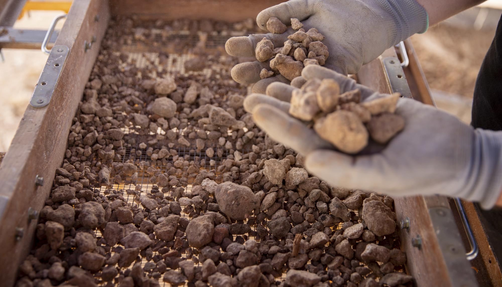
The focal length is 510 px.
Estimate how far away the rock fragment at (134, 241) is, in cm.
58.5
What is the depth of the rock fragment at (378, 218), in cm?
59.9
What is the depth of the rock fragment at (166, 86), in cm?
76.9
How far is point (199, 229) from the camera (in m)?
0.592
